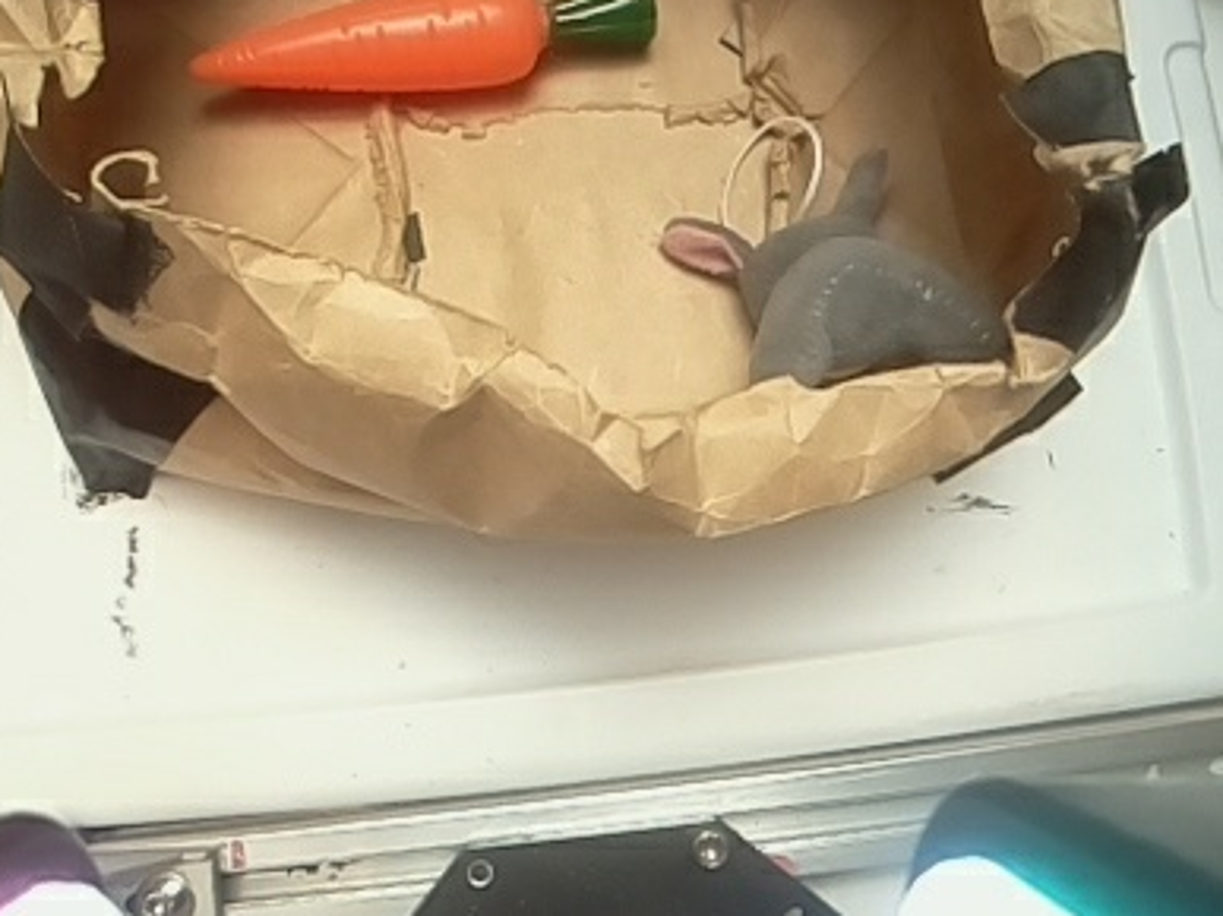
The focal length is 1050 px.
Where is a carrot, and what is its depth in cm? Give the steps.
Location: (406, 33)
Endpoints: (206, 52), (657, 23)
Apparent size = sqrt((657 - 206)**2 + (52 - 23)**2) = 452 px
Real size ~ 12.8 cm
Depth = focal length * real size / apparent size = 1050 * 12.8 / 452 = 29.7 cm
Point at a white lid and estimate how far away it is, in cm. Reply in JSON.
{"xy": [567, 655], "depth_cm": 29.6}
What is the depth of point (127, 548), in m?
0.296
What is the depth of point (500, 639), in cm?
29.6
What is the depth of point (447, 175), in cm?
30.6
